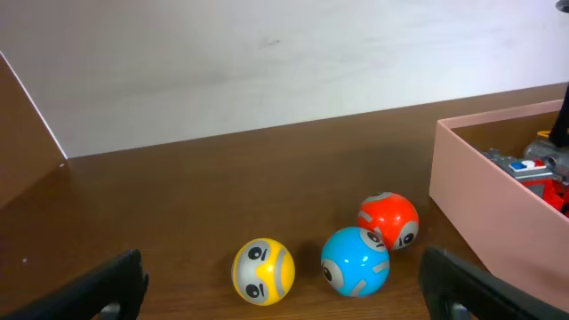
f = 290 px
Based on the image, should the gripper go left or right to retreat from the orange ball at (388, 216)?

left

quick one: does the blue ball at (354, 262) have to move left or right to line up with the gripper?

left

Would the fingertips end up short of the blue ball at (354, 262) if the gripper moved forward exactly 20 centimeters?

no

